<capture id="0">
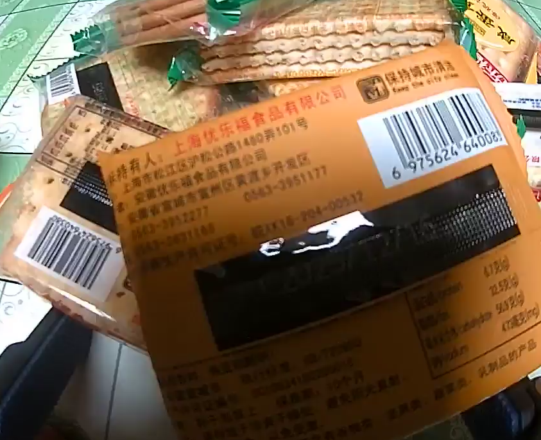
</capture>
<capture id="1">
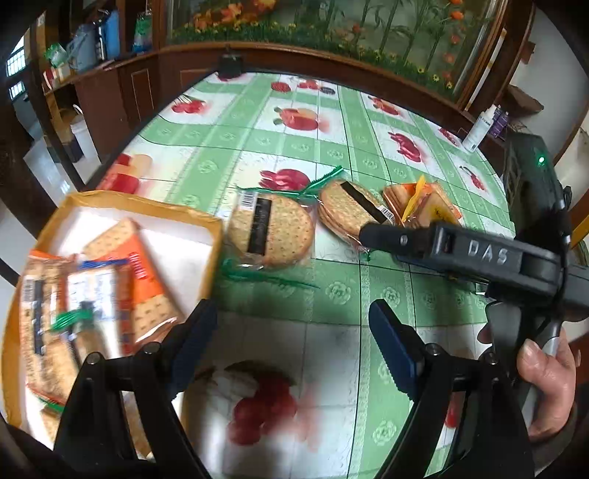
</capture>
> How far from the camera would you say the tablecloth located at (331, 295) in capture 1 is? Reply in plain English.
It's 18.4 centimeters away.
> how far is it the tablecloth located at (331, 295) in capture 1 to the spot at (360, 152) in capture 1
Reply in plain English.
Roughly 22.4 centimeters.
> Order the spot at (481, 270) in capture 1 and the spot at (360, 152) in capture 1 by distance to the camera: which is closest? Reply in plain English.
The spot at (481, 270) in capture 1 sits closer.
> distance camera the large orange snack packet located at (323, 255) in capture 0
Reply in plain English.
I'd estimate 6.8 centimeters.
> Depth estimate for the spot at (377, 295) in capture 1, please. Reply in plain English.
Close to 19.0 centimeters.
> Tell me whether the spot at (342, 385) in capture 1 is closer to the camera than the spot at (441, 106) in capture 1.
Yes.
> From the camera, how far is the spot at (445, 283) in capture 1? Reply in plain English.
The spot at (445, 283) in capture 1 sits about 21.0 centimeters away.
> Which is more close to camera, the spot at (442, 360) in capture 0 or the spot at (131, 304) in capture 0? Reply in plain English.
That's the spot at (442, 360) in capture 0.
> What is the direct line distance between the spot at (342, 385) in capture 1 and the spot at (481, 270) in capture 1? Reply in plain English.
Around 12.8 centimeters.
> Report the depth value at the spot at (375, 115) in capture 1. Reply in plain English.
Somewhere near 40.1 centimeters.
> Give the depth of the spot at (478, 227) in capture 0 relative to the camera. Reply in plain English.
6.6 centimeters.
